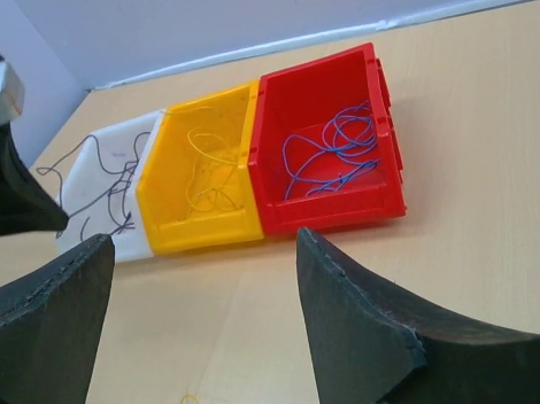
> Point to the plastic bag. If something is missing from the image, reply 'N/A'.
N/A
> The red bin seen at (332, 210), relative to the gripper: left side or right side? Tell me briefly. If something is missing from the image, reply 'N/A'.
I'm going with right.
